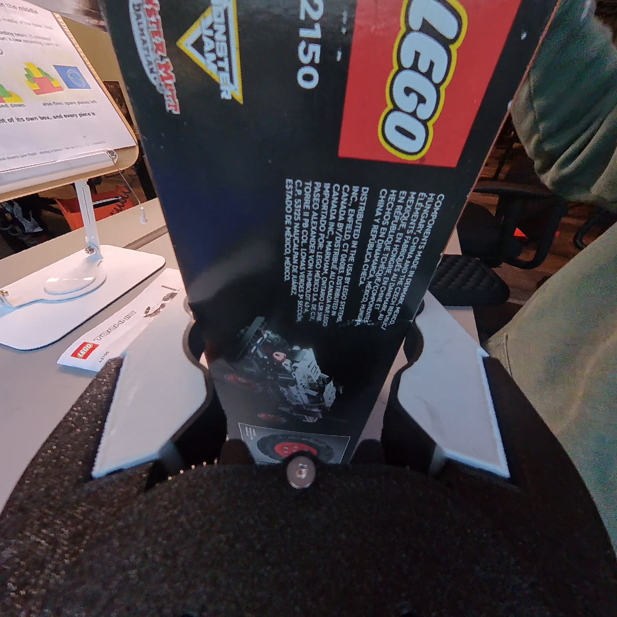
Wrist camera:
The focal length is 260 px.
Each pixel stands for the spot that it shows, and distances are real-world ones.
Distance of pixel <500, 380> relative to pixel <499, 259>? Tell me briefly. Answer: Somewhere around 1216 mm.
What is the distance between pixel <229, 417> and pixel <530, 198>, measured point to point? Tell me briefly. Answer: I get 1119 mm.
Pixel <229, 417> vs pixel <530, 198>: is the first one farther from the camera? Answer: nope
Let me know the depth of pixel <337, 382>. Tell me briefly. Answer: 123 mm from the camera.
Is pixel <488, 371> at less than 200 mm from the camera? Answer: yep
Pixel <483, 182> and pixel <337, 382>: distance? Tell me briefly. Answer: About 1088 mm apart.
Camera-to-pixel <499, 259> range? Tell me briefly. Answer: Roughly 1041 mm from the viewpoint.
